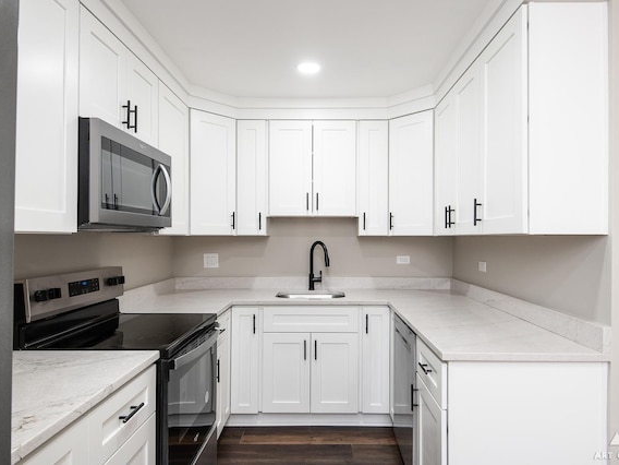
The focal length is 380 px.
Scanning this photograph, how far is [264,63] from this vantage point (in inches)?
97.3

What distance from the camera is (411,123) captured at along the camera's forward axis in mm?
2945

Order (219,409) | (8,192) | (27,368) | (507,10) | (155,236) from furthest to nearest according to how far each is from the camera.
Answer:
(155,236)
(219,409)
(507,10)
(27,368)
(8,192)

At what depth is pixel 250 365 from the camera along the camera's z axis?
2776 mm

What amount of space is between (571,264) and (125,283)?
2528 mm

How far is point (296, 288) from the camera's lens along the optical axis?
3402 mm

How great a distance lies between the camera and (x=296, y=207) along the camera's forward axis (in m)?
3.12

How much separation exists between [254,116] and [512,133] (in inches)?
82.7

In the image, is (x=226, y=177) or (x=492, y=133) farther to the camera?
(x=226, y=177)

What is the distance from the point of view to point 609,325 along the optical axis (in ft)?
4.48

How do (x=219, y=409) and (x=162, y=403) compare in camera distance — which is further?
(x=219, y=409)

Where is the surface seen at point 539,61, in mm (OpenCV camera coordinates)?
(918, -679, 1458)

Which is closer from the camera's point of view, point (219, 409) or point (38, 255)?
point (38, 255)

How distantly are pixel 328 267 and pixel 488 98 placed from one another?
2.00m

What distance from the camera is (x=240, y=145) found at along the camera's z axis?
3.12 m

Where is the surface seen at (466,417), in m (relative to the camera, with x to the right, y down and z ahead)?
(0.61, 0.72, 1.44)

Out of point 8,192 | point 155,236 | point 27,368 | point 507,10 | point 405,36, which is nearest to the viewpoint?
point 8,192

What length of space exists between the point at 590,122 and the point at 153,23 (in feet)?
6.98

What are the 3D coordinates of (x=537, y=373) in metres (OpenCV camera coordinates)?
(0.88, 0.54, 1.40)

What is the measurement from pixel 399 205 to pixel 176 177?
170 centimetres

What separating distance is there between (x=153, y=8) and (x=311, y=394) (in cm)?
257

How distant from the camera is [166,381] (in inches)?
59.4

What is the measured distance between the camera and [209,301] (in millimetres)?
2721
